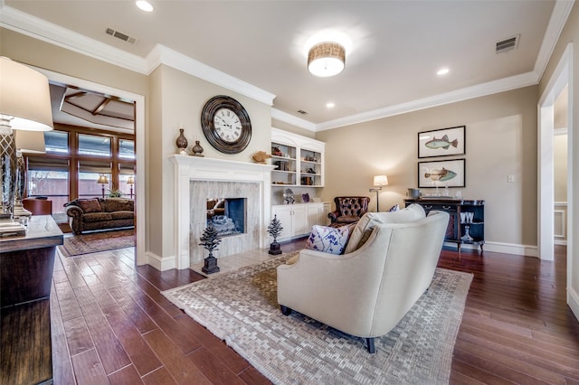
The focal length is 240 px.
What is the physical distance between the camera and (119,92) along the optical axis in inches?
126

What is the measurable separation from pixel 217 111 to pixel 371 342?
140 inches

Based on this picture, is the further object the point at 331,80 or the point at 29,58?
the point at 331,80

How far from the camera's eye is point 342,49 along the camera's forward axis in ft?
9.30

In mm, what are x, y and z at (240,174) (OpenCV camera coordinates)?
(-825, -295, 3988)

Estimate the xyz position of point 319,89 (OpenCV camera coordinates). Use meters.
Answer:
(0.54, -1.83, 4.22)

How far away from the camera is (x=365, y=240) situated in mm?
1600

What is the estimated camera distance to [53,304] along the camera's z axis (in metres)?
2.24

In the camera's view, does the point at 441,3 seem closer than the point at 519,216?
Yes

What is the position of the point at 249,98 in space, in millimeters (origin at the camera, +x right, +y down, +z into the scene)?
(-714, -1677, 4227)

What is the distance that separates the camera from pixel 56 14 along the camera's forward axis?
2.52 m

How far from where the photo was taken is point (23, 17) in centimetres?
250

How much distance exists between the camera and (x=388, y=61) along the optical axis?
3.32 metres

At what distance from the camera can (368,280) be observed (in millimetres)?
1491

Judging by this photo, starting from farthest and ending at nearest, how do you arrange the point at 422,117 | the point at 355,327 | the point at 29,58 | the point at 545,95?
the point at 422,117 → the point at 545,95 → the point at 29,58 → the point at 355,327

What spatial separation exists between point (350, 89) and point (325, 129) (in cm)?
209

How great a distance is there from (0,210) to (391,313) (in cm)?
232

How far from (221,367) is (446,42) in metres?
4.03

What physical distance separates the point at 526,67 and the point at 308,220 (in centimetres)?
443

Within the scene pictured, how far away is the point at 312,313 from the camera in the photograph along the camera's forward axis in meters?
1.82

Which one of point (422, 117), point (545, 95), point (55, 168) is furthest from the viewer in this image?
point (55, 168)

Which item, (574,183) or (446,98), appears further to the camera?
(446,98)

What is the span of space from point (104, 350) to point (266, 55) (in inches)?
137
